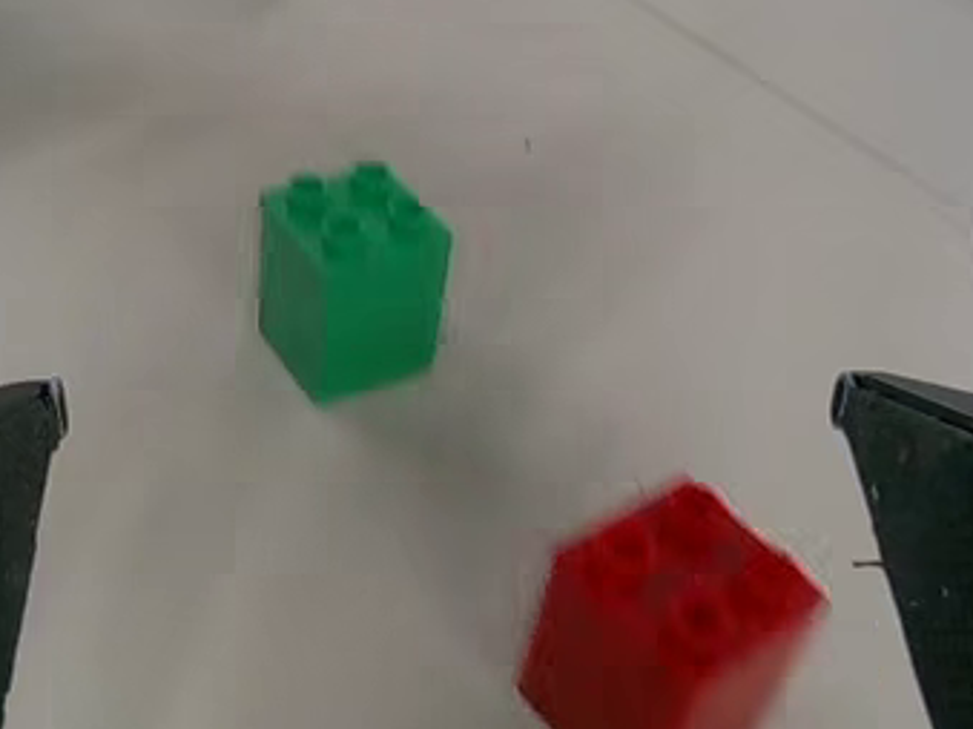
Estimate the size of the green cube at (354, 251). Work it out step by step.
Physical size: about 4.8 cm
Edges: (354, 167), (354, 391)
Size in pixels = 391 - 167 = 224 px
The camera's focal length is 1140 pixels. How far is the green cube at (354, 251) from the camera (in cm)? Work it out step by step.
Distance from the camera = focal length * physical size / size in pixels = 1140 * 4.8 / 224 = 24.4 cm
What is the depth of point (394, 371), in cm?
25.3
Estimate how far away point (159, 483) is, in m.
0.226
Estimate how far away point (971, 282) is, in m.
0.307
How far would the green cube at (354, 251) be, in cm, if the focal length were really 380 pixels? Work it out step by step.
Distance from the camera = focal length * physical size / size in pixels = 380 * 4.8 / 224 = 8.1 cm
